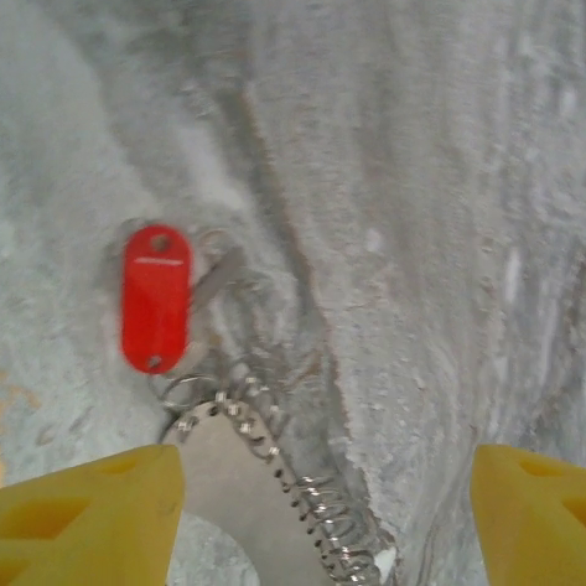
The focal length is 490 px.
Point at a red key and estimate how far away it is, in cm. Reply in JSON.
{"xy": [157, 254], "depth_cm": 16.0}
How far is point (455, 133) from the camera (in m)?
0.241
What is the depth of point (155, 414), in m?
0.176
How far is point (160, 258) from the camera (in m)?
0.160
